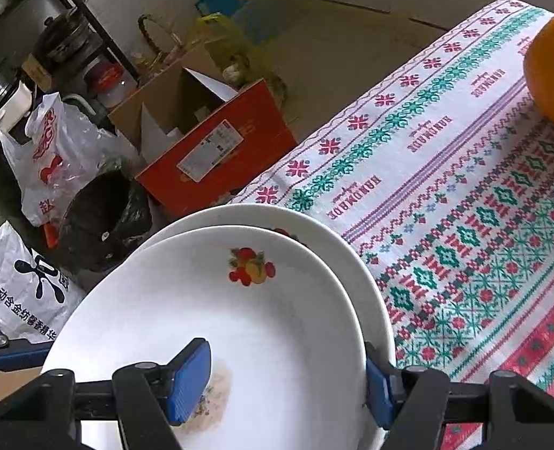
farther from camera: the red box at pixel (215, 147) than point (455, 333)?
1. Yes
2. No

1

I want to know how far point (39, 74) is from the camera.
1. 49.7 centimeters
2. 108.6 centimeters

2

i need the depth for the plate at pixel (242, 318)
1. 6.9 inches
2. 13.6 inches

1

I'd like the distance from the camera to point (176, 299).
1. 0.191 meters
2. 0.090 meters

1

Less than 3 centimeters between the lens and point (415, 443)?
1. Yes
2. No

2

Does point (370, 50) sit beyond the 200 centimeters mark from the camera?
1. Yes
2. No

2

